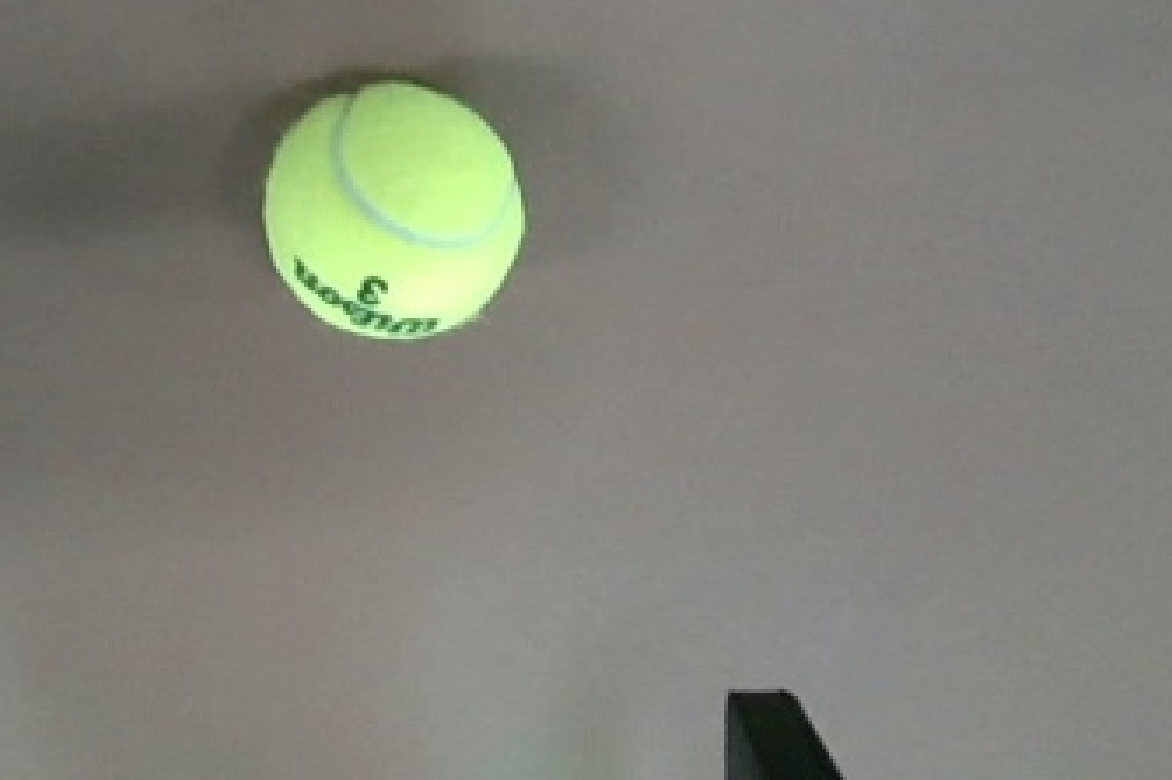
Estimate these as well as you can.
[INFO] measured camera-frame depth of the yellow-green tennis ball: 32 centimeters.
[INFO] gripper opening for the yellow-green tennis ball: 6 centimeters.
